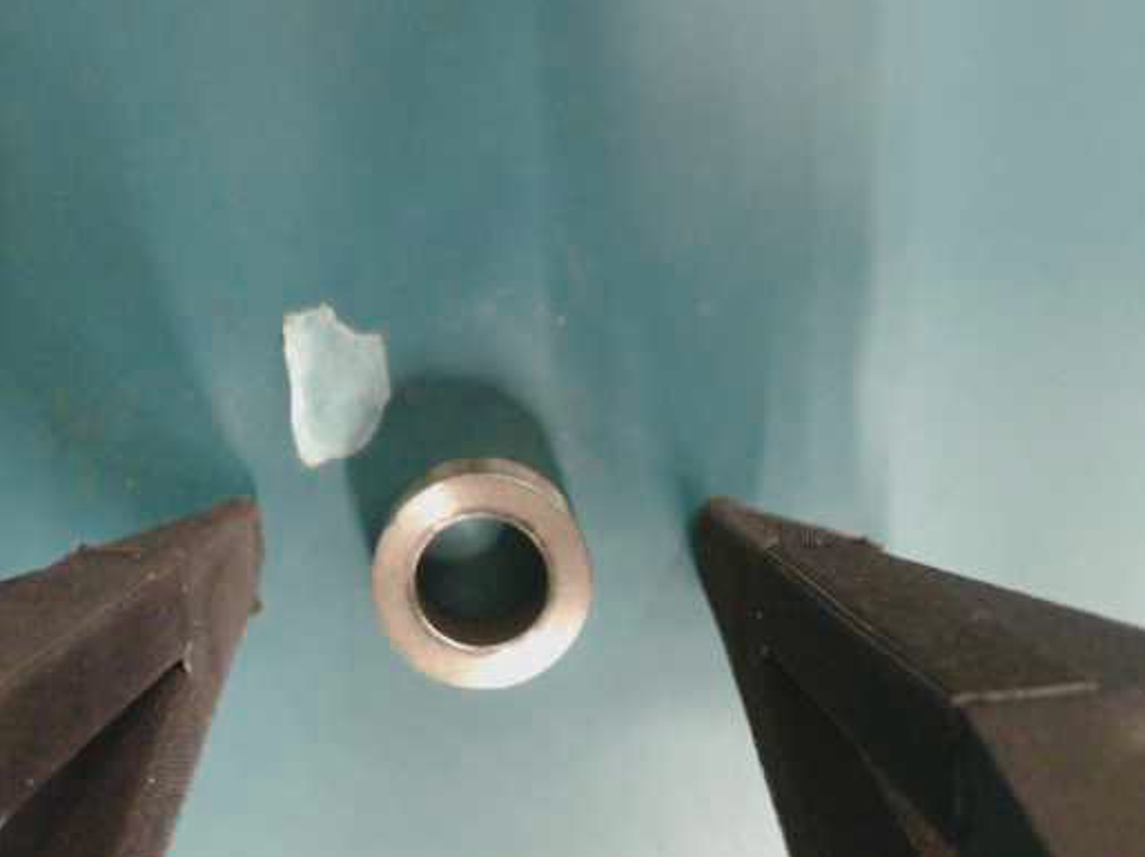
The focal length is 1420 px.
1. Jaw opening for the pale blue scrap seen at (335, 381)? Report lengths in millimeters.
Close to 12 millimeters.
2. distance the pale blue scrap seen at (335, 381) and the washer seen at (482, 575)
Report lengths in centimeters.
Roughly 3 centimeters in a straight line.
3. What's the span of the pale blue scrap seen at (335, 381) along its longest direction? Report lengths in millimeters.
Probably 18 millimeters.
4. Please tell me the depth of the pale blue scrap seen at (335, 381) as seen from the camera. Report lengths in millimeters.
163 millimeters, roughly.
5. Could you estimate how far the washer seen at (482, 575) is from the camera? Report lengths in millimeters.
Its depth is about 167 millimeters.
